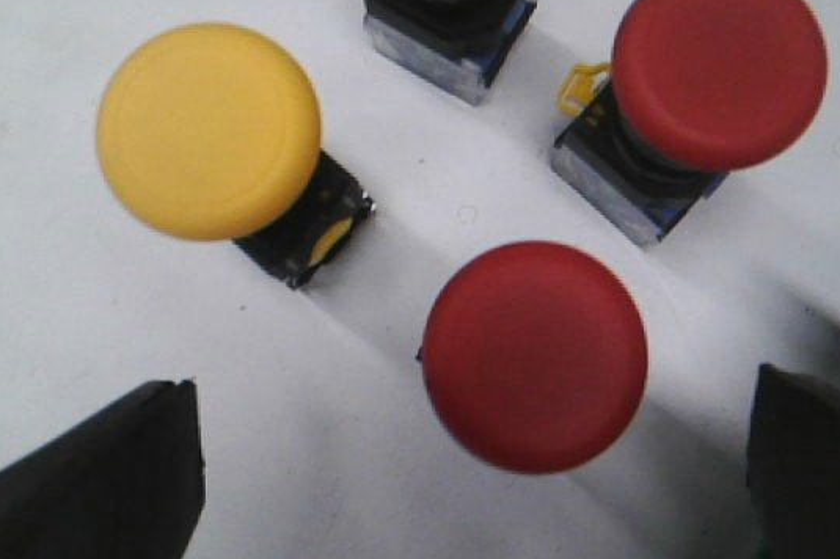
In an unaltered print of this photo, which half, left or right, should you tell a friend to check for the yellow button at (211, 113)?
left
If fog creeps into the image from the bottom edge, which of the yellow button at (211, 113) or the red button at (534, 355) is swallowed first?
the red button
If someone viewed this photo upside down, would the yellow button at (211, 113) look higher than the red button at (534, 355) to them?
no
